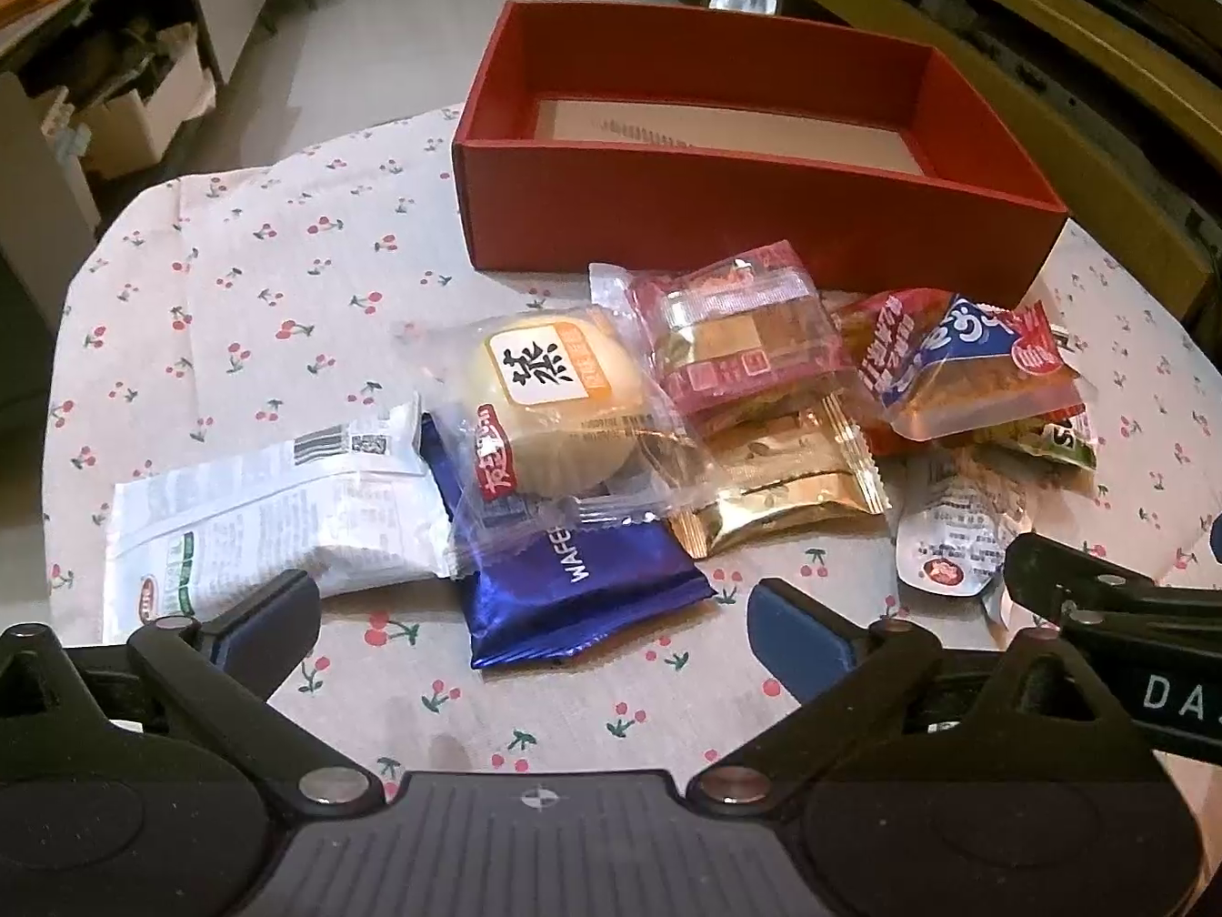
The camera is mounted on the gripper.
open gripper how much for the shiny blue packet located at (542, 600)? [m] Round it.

approximately 0.04 m

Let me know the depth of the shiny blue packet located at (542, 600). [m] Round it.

approximately 0.20 m

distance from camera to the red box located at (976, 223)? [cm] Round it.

approximately 25 cm

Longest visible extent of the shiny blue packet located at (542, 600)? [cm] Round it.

approximately 7 cm

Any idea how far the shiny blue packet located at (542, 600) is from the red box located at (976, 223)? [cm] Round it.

approximately 25 cm

